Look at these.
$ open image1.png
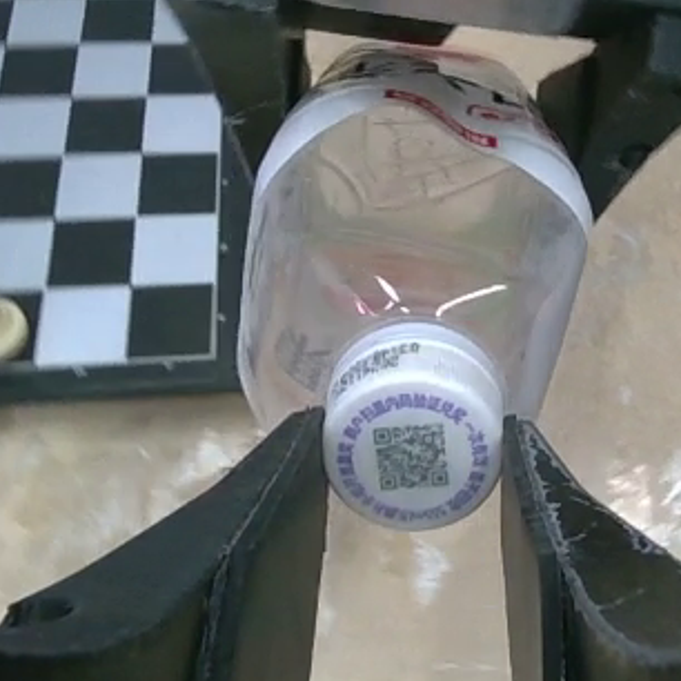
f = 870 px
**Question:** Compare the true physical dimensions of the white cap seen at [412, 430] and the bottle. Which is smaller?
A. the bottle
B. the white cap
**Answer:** B.

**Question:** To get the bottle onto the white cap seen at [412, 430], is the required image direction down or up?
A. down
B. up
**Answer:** A.

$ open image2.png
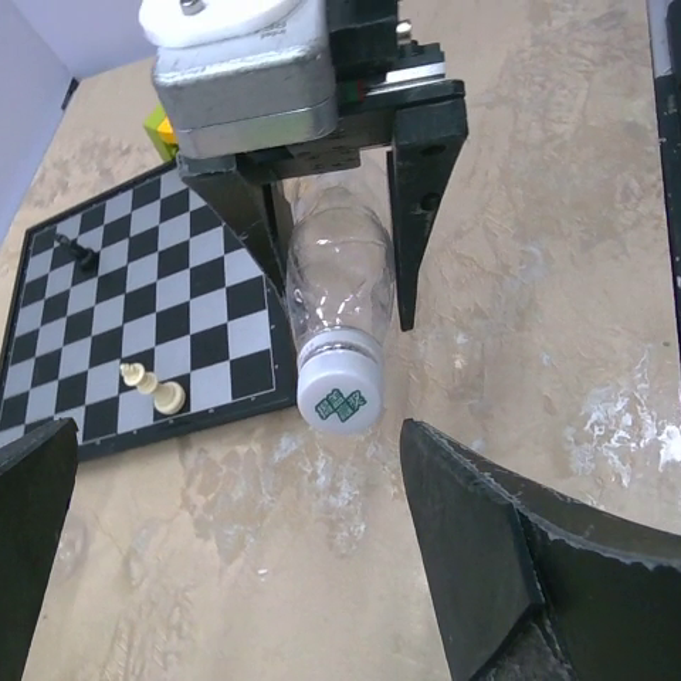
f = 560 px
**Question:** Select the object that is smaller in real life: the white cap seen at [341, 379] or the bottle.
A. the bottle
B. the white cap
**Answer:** B.

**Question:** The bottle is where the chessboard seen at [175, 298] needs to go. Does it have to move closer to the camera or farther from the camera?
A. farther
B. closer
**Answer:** B.

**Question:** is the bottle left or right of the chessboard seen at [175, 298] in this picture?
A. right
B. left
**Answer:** A.

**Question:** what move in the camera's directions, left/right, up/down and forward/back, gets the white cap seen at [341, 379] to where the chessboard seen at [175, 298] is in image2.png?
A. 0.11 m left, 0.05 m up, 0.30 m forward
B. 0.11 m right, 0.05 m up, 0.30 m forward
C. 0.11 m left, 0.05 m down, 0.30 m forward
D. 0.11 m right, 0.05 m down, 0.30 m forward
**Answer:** A.

